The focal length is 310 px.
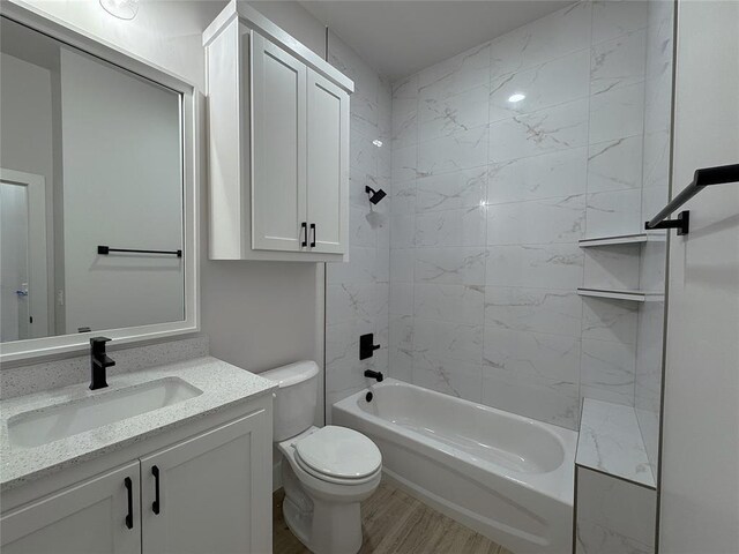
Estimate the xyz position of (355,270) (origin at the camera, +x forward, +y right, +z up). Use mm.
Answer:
(2340, -107, 47)

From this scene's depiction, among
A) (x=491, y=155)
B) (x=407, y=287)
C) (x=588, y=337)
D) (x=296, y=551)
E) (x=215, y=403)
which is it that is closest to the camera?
(x=215, y=403)

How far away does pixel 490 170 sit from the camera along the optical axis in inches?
84.7

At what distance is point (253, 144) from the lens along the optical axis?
1312 millimetres

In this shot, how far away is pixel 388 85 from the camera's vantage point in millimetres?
2615

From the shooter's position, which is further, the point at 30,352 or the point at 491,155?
the point at 491,155

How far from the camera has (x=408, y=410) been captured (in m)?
2.50

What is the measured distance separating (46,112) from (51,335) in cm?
77

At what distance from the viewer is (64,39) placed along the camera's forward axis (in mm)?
1087

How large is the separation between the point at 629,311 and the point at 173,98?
2486 millimetres

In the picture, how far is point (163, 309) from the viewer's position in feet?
4.49

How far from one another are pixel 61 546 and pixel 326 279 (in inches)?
61.9

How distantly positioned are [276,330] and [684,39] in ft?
6.44

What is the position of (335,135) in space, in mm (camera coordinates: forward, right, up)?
(1691, -183, 761)

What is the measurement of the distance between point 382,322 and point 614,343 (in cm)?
153

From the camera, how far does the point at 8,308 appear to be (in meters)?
1.01

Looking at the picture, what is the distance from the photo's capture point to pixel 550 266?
1937 millimetres

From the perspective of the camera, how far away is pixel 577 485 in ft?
4.30

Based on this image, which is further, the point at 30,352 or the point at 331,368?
the point at 331,368

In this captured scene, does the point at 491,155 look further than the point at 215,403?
Yes

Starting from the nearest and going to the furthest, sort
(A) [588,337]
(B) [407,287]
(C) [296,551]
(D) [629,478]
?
1. (D) [629,478]
2. (C) [296,551]
3. (A) [588,337]
4. (B) [407,287]

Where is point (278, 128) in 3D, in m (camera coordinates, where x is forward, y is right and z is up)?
(1.41, -0.41, 0.66)

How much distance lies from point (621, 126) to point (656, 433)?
151cm
